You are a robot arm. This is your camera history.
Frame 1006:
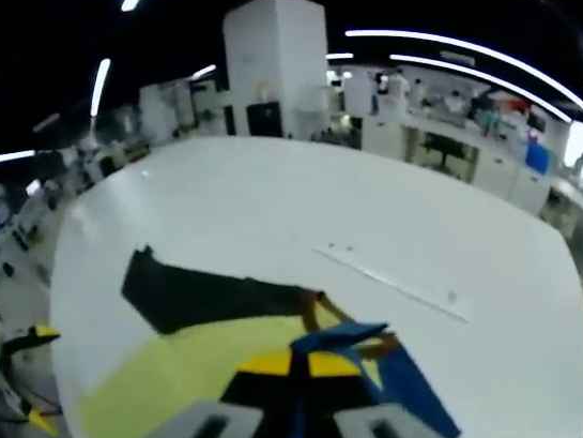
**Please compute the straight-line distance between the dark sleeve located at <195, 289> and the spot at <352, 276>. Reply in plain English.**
Best guess: 10.2 inches.

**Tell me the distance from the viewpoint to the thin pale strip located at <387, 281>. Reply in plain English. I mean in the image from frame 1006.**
12.8 inches from the camera.

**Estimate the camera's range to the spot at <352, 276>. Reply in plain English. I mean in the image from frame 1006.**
Maybe 13.4 inches.

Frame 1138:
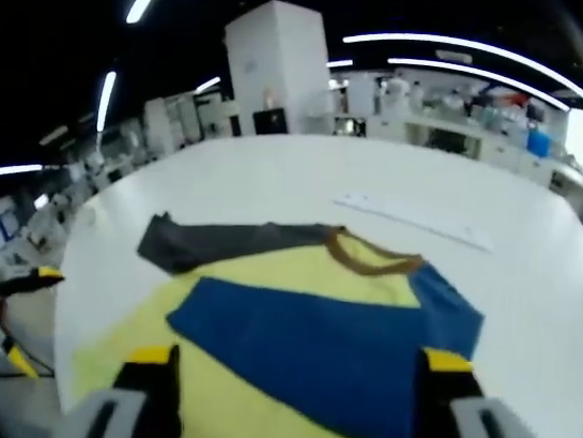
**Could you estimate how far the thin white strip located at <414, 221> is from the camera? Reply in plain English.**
The camera is 12.9 inches from the thin white strip located at <414, 221>.

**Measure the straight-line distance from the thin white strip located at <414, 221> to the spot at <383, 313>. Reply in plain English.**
~7.8 inches

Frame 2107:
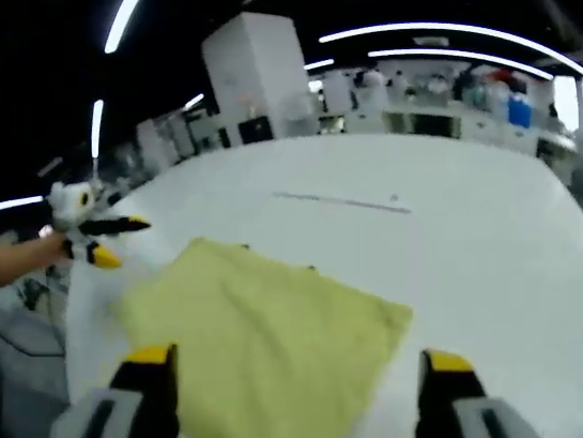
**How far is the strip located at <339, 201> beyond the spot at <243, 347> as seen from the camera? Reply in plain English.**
By about 8.5 inches.

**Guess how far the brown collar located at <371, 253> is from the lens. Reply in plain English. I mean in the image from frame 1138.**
Depth: 10.6 inches.

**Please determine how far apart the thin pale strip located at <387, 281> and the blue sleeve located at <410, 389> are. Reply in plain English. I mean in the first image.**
About 7.0 inches, straight-line.

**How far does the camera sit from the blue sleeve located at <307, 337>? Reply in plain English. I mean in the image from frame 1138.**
7.1 inches, roughly.

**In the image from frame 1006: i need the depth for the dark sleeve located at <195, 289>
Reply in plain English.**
Approximately 13.1 inches.

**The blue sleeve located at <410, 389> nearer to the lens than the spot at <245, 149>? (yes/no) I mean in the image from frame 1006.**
yes

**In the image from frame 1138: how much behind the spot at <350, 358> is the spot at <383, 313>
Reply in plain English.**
The spot at <383, 313> sits 1.4 inches further back.

